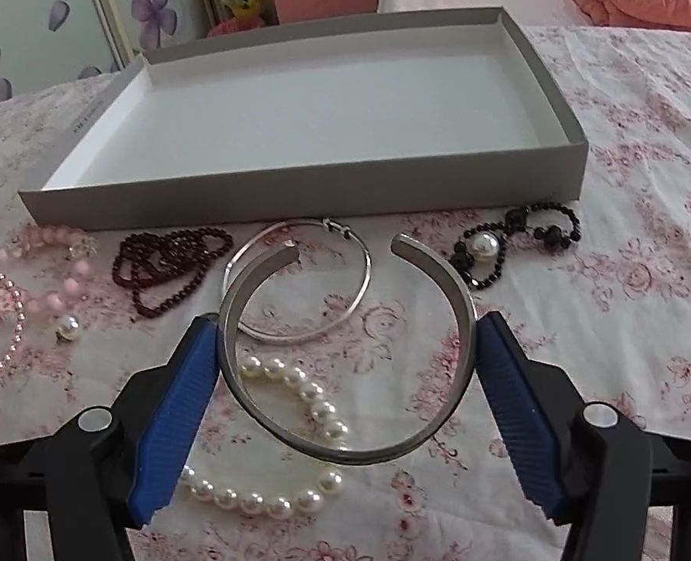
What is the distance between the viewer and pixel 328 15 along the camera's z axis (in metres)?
1.72

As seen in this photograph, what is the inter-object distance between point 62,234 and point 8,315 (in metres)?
0.06

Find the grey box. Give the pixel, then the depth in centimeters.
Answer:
(318, 187), 21.8 centimeters

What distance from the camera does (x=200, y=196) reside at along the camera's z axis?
0.23 meters

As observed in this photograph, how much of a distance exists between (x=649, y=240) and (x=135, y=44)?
5.775 ft

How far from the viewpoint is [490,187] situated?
21.0 cm

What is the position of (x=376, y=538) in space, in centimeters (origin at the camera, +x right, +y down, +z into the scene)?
(1.0, 8.4, 13.7)

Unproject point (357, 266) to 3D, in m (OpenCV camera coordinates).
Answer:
(0.005, -0.006, 0.214)

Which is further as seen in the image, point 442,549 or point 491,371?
point 442,549

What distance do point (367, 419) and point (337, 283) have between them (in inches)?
2.60

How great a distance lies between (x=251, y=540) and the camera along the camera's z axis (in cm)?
14.2

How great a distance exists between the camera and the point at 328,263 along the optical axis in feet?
0.71

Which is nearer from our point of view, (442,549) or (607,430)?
(607,430)

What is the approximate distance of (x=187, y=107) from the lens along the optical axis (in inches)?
13.55

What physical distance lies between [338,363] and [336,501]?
0.06 meters

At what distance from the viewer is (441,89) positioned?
0.988 ft

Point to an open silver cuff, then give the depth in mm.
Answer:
(349,357), 184 mm

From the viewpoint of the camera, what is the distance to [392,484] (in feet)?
0.49
